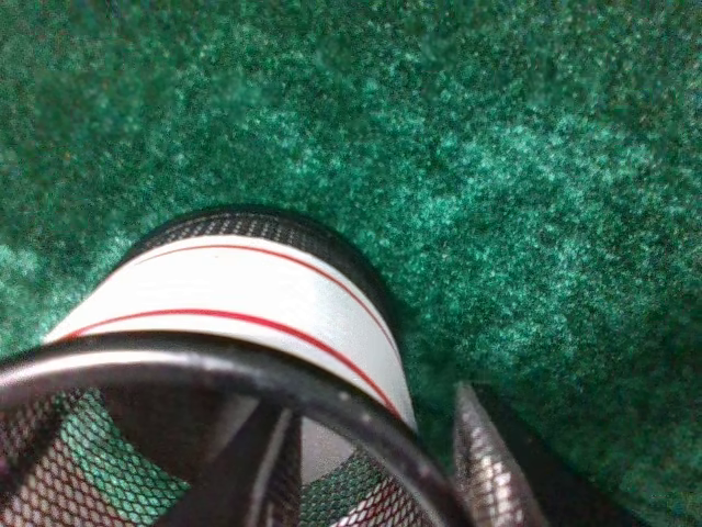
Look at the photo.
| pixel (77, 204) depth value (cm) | 17.1 |
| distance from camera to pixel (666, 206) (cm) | 18.5 |
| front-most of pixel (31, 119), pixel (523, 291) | pixel (31, 119) |
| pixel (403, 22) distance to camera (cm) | 16.5 |
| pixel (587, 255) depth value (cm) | 18.7 |
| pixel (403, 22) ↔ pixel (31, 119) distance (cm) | 9.3 |
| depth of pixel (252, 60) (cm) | 16.4 |
